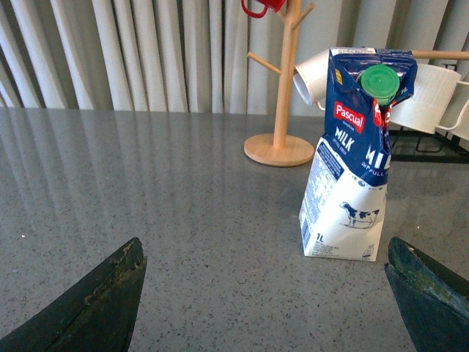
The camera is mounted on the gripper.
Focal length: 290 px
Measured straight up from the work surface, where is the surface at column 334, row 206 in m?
Measured up from the work surface, the surface at column 334, row 206 is at 0.071 meters.
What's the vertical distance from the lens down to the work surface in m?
The lens's height over the work surface is 0.221 meters.
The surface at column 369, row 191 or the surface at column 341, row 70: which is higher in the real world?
The one that's higher is the surface at column 341, row 70.
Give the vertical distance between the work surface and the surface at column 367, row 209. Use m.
Relative to the work surface, the height of the surface at column 367, row 209 is 0.078 meters.
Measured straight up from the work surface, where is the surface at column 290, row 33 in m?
Relative to the work surface, the height of the surface at column 290, row 33 is 0.200 meters.
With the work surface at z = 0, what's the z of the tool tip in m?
To bring its tips level with the work surface, the hand must descend 0.152 meters.
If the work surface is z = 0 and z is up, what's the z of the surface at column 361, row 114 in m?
The surface at column 361, row 114 is 0.155 meters above the work surface.
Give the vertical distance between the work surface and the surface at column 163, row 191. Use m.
The surface at column 163, row 191 is 0.000 meters above the work surface.
